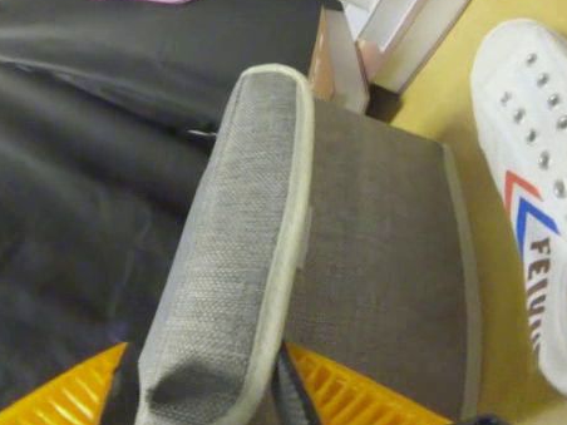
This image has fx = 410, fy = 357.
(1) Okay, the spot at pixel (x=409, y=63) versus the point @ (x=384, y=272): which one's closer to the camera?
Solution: point @ (x=384, y=272)
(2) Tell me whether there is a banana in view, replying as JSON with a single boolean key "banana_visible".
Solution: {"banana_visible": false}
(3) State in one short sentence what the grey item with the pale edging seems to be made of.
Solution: It seems to be made of woven fabric.
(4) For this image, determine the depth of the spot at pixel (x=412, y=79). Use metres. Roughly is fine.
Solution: 0.42
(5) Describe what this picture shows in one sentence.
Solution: A gripper with orange ribbed fingers is at a grey cloth item with pale edging, with black material on the left and a white shoe with red and blue marks on the right.
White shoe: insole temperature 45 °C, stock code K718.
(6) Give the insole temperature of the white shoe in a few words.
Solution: 45 °C
